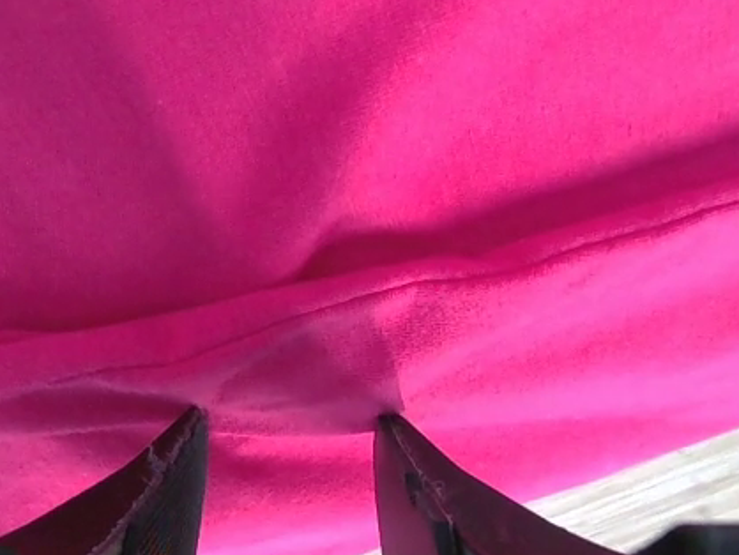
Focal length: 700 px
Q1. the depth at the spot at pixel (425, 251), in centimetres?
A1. 13.4cm

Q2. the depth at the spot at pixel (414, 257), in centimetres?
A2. 13.4cm

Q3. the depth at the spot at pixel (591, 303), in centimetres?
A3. 14.6cm

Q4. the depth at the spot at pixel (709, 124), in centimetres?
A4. 13.4cm

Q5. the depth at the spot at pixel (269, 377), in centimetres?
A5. 13.3cm

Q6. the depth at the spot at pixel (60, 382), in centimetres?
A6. 12.1cm

